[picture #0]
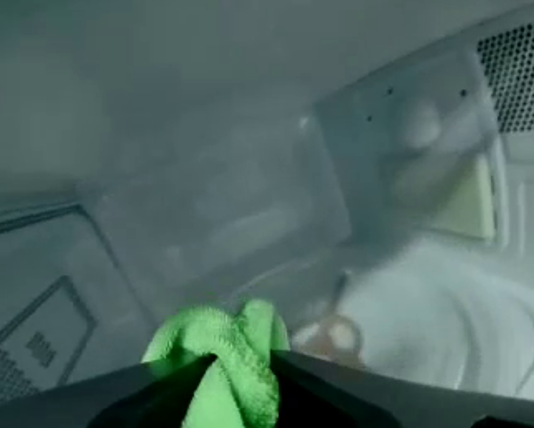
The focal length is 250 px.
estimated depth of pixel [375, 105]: 21.1 cm
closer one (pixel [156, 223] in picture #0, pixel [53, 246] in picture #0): pixel [53, 246] in picture #0
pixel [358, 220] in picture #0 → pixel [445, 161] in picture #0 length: 14.2 cm
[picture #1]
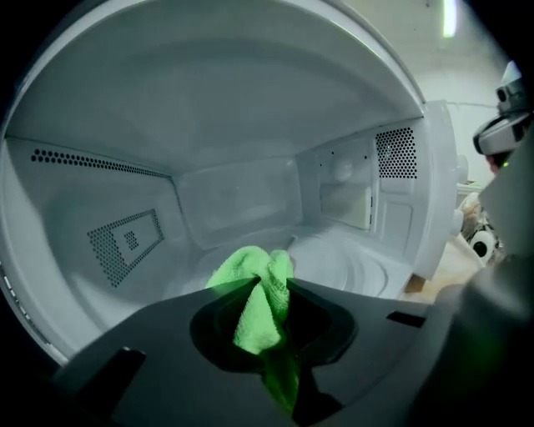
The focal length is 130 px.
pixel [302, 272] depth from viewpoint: 16.9 cm
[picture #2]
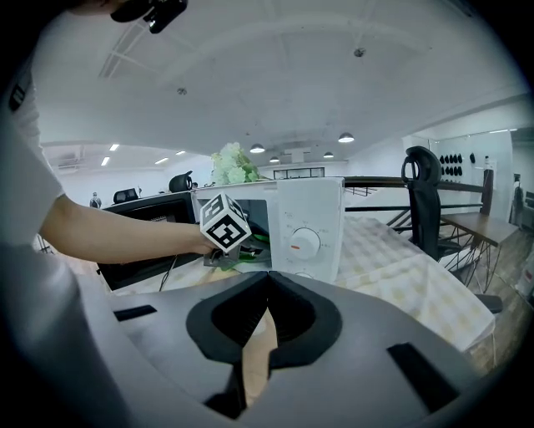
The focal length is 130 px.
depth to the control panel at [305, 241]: 15.2 cm
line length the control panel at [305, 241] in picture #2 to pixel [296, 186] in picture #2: 7.1 cm
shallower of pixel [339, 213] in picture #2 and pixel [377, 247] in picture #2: pixel [339, 213] in picture #2
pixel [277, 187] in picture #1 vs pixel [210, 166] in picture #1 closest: pixel [210, 166] in picture #1
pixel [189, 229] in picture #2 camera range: 23.2 cm
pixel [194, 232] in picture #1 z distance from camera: 24.8 cm
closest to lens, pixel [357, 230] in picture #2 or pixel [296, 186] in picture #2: pixel [296, 186] in picture #2
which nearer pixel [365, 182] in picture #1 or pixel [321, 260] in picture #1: pixel [365, 182] in picture #1
